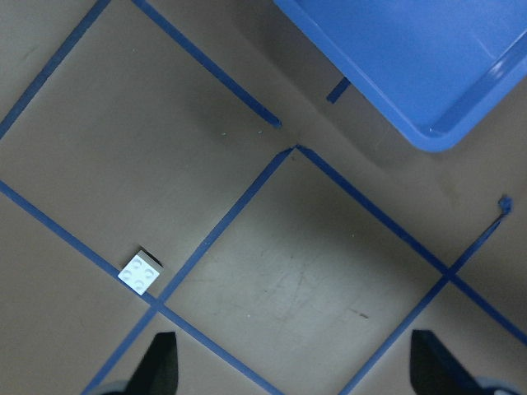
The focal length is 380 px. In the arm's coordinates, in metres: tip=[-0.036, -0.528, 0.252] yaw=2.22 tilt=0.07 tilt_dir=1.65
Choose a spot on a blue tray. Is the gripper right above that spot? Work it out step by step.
Blue tray: pixel (432, 62)
Spot straight below the gripper: (263, 217)
Gap right in the picture ~ 0.184 m
Gap up in the picture ~ 0.167 m
Picture right, in the arm's axes = (cos(yaw), sin(yaw)) = (cos(2.22), sin(2.22)) = (-0.605, 0.797)
Picture up, in the arm's axes = (-sin(yaw), cos(yaw)) = (-0.797, -0.605)
Move = gap right * picture right + gap up * picture up = 0.184 * (-0.605, 0.797) + 0.167 * (-0.797, -0.605) = (-0.244, 0.046) m
Goal = tip + move = (-0.036, -0.528) + (-0.244, 0.046) = (-0.280, -0.482) m
Length of the move = sqrt((-0.244)**2 + 0.046**2) = 0.248 m
Lined up (within 0.02 m)? 0.248 >= 0.02, so no
